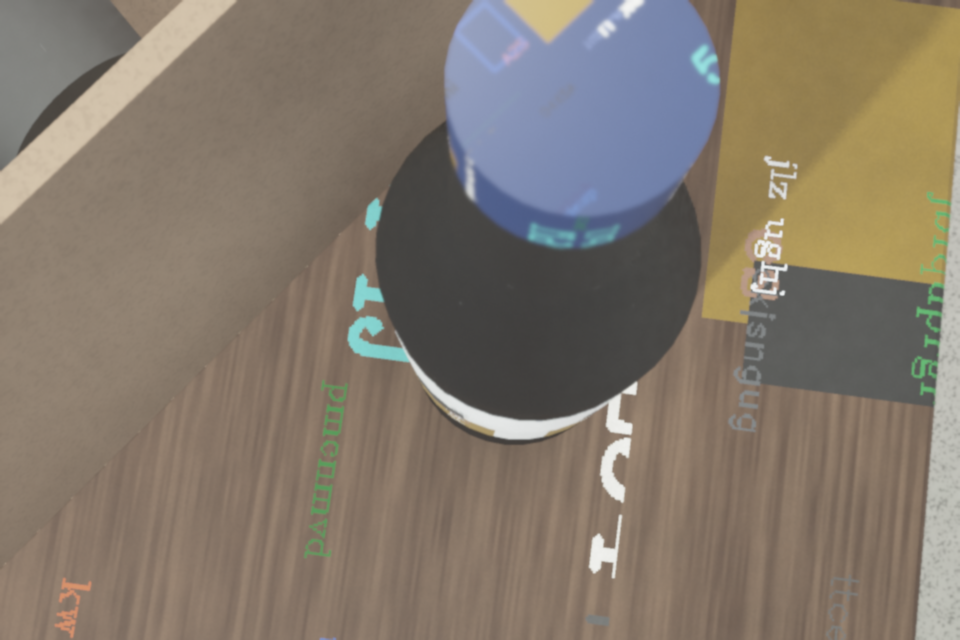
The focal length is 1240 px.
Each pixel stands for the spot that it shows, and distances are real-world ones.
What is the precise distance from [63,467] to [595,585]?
0.492ft

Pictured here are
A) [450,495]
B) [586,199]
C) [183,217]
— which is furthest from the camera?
[450,495]

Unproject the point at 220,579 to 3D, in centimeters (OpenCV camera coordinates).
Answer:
(-7.4, 7.4, 35.3)

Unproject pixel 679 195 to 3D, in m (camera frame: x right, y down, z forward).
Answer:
(0.034, -0.021, 0.212)

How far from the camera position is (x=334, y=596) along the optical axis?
35.3cm

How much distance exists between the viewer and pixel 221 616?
0.35 metres

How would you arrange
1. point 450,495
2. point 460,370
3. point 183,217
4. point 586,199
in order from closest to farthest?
point 586,199, point 460,370, point 183,217, point 450,495

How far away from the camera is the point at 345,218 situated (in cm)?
35.8

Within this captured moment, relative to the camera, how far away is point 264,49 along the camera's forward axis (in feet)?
0.73

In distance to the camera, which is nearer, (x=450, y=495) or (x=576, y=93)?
(x=576, y=93)

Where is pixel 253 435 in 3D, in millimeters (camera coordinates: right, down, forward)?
(-66, 34, 359)

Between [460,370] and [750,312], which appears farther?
[750,312]

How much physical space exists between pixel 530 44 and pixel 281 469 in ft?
0.80

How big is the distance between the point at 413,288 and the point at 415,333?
0.01 m

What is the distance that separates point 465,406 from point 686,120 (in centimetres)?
12.3

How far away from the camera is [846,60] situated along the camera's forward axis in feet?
1.23

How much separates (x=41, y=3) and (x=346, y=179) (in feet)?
0.29

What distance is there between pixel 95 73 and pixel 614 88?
8.42 inches

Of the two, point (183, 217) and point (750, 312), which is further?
point (750, 312)

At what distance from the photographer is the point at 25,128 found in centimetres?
30.8

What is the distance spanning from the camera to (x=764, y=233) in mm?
368

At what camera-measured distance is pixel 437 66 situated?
1.031 ft

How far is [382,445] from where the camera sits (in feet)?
1.18
